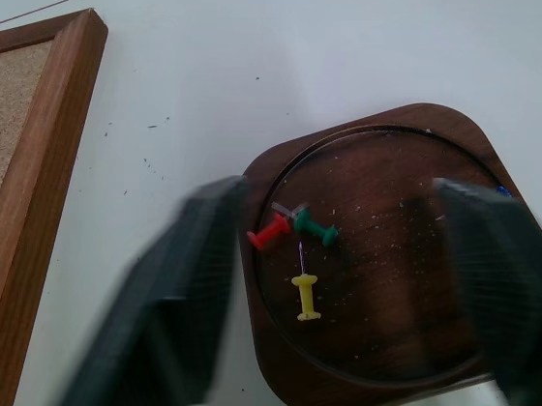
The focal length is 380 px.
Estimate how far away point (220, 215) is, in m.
0.085
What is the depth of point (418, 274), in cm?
11.1
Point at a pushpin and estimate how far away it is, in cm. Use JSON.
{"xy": [278, 226], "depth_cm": 12.6}
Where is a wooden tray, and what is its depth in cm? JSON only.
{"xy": [392, 337], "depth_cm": 10.4}
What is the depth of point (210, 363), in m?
0.074
